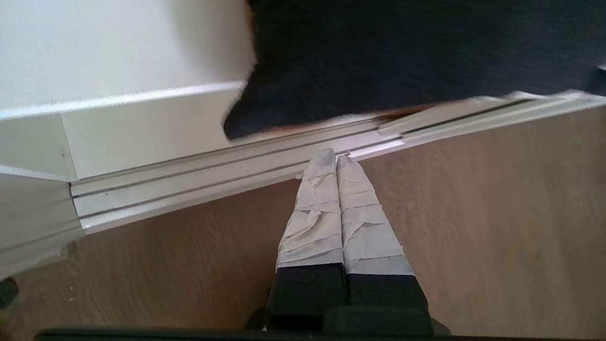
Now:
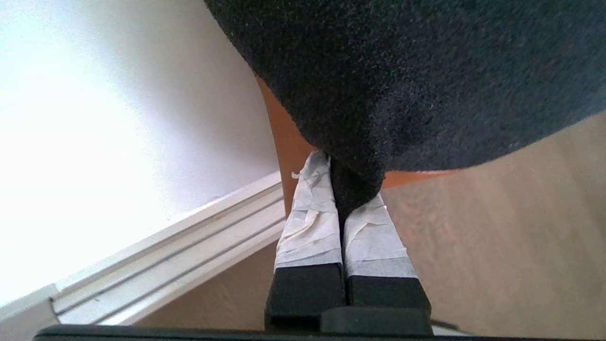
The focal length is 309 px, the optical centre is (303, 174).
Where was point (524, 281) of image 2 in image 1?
[481, 284]
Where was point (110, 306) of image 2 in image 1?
[116, 202]
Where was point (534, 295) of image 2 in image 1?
[487, 298]
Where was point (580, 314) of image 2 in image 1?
[525, 326]
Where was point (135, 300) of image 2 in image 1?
[137, 203]
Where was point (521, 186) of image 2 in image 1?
[501, 199]
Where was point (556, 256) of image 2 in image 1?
[517, 271]
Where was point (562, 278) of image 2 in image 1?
[517, 291]
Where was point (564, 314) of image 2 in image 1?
[510, 322]
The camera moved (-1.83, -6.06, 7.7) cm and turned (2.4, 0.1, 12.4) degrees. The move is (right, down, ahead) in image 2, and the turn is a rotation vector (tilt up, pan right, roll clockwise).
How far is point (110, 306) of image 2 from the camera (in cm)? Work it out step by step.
Same point in image 1: (116, 202)
Lens distortion: small
Without the rotation = (116, 202) rotated by (-2.4, -0.1, -12.4) degrees = (126, 255)
Shift in y = 255 - 306 = -51 px
Pixels from centre = 255 - 174 = 81 px
Depth = (focal length · move down - pixels from centre · move ahead) / shift = (309 · (-6.06) - 81 · 7.7) / (-51) = (-1872.54 - 623.7) / (-51) = -2496.24 / (-51) = 48.9 cm
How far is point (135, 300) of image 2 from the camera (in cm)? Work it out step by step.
Same point in image 1: (137, 203)
Lens distortion: small
Without the rotation = (137, 203) rotated by (-2.4, -0.1, -12.4) degrees = (147, 251)
Shift in y = 251 - 300 = -49 px
Pixels from centre = 251 - 174 = 77 px
Depth = (focal length · move down - pixels from centre · move ahead) / shift = (309 · (-6.06) - 77 · 7.7) / (-49) = (-1872.54 - 592.9) / (-49) = -2465.44 / (-49) = 50.3 cm
